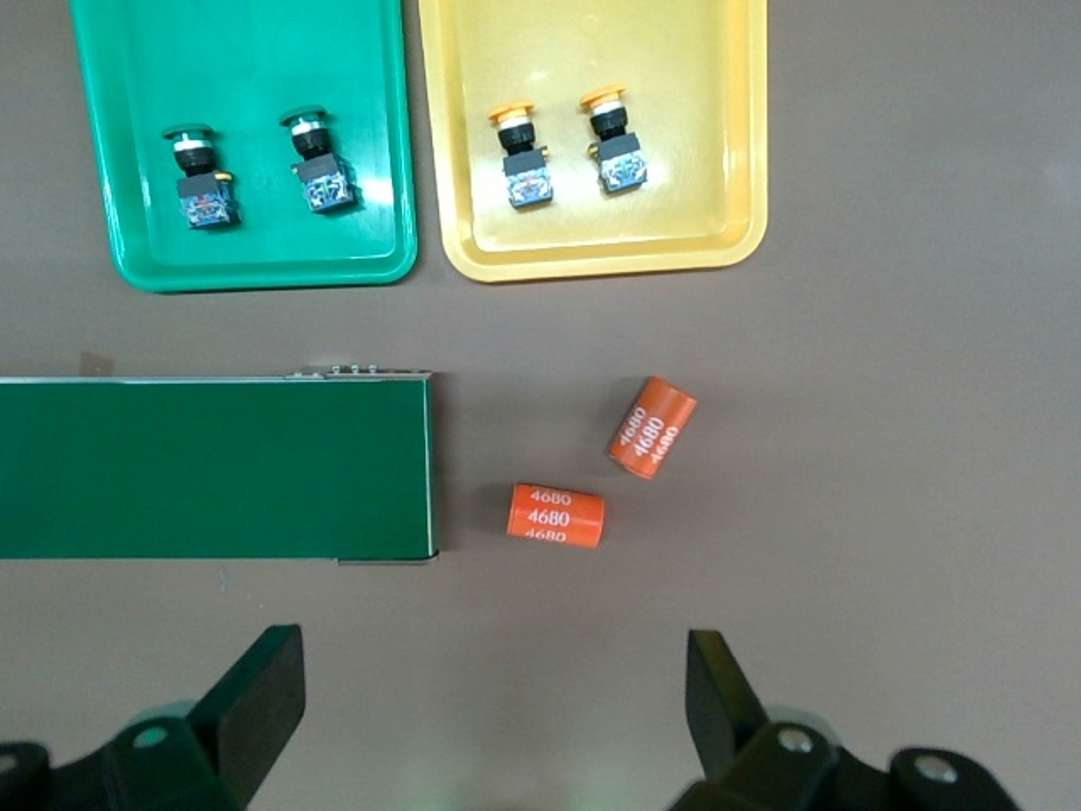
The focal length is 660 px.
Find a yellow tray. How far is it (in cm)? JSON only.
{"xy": [688, 58], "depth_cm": 52.7}
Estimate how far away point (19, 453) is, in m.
0.52
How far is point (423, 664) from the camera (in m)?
0.63
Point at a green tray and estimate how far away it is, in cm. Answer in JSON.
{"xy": [223, 63], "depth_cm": 52.9}
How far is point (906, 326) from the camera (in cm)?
57.0
